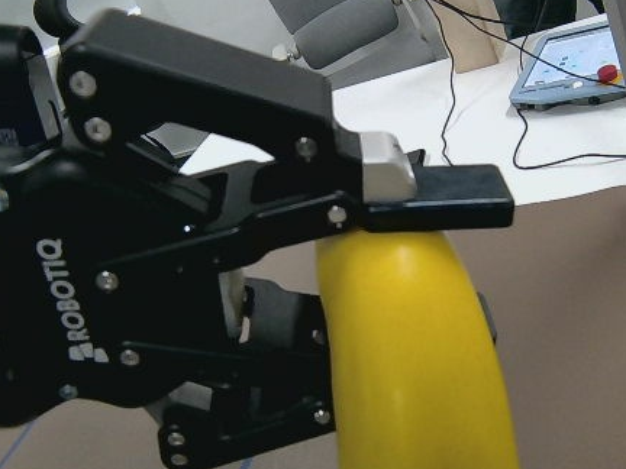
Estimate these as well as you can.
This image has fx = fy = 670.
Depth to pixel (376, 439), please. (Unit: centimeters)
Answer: I'd say 13.3cm.
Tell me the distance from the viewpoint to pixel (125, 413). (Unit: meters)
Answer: Depth: 0.836m.
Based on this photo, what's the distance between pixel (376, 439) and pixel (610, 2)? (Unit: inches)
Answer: I get 20.8in.
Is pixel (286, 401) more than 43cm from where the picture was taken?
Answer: no
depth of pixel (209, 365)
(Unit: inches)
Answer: 7.5in from the camera.
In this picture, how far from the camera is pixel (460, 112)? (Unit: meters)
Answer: It's 1.232m away.
